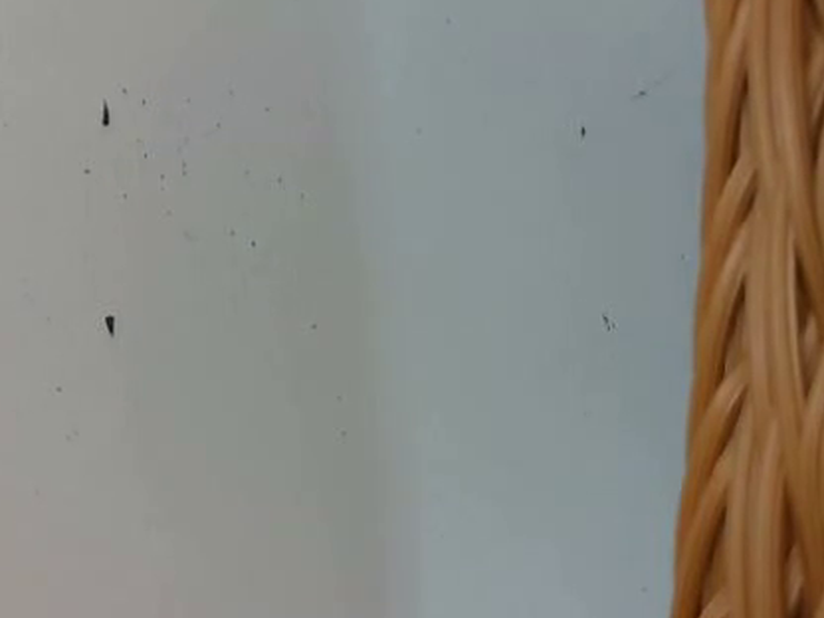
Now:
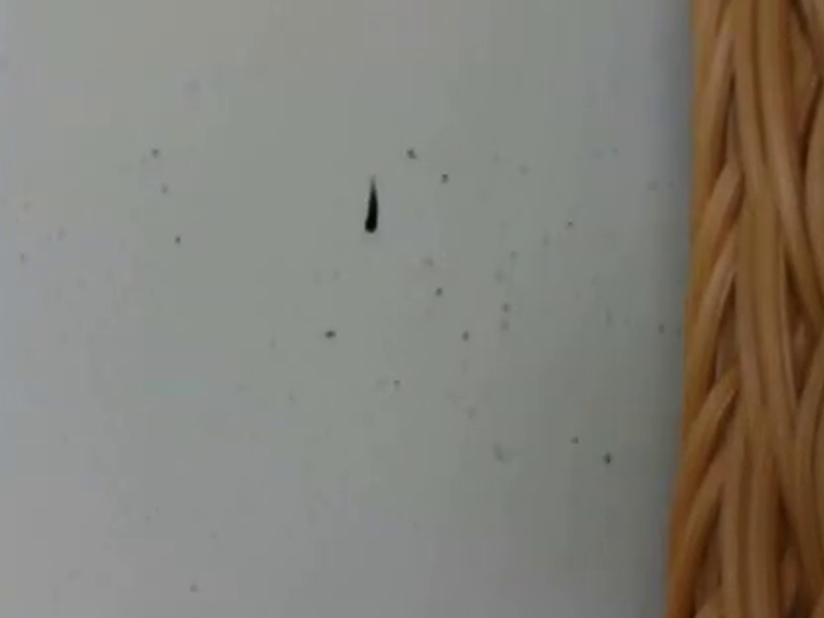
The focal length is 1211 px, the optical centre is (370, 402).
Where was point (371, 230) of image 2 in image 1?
[101, 123]
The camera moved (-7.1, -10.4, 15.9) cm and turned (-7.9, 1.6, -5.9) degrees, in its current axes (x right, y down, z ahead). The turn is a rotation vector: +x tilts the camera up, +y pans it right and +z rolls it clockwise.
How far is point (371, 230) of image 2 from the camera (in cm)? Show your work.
Match in image 1: (101, 123)
Lens distortion: small
Corrected for the turn = (101, 123) rotated by (7.9, -1.6, 5.9) degrees = (93, -92)
Parallax in y = -92 - 230 = -322 px
Pixels from centre = -92 - 402 = -494 px
Depth = (focal length * move down - pixels from centre * move ahead) / parallax = (1211 * (-10.4) - (-494) * 15.9) / (-322) = (-12594.4 - (-7854.6)) / (-322) = -4739.8 / (-322) = 14.7 cm
